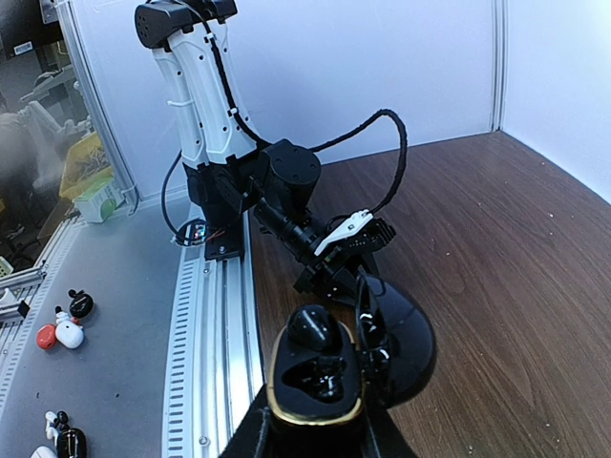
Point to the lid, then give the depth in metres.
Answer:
(396,338), 0.082 metres

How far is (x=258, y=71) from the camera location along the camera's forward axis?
0.64m

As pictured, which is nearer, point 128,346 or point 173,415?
point 173,415

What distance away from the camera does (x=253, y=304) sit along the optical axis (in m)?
0.43

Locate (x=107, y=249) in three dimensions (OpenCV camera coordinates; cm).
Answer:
(-43.6, 4.9, 60.3)

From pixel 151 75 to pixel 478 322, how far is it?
2.479ft

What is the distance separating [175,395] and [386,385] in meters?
0.35

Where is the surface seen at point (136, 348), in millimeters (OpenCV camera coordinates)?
(-245, 172, 392)

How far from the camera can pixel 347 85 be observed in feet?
2.26

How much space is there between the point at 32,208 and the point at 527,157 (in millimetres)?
1815

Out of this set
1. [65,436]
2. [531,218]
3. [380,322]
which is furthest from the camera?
[531,218]

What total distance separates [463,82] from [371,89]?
26.6cm

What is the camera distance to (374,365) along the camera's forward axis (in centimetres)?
7.7

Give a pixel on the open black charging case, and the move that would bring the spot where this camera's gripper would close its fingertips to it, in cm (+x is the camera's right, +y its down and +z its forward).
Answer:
(320, 383), offset (0.1, -1.7, -2.1)

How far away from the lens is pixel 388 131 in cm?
75.2

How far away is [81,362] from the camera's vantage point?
37.6 centimetres

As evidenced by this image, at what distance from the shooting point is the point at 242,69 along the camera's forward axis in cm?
62.4

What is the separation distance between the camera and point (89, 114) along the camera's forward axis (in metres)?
0.59

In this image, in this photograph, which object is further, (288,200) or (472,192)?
(472,192)
